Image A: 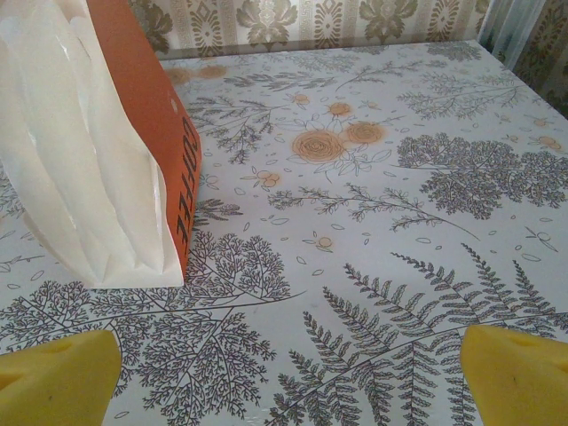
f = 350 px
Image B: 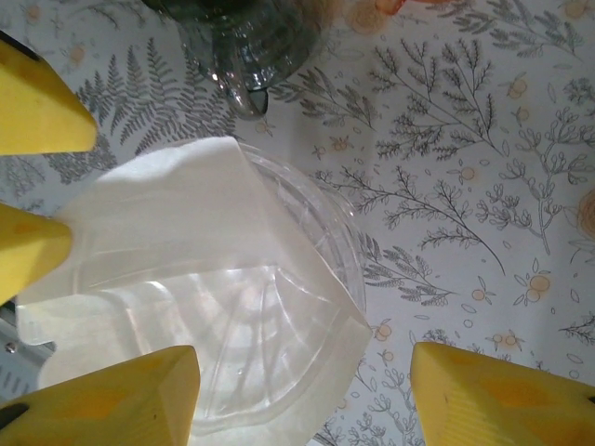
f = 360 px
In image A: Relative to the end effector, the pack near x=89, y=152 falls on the left.
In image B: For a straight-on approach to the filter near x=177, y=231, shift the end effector 45 millimeters to the left and 14 millimeters up.
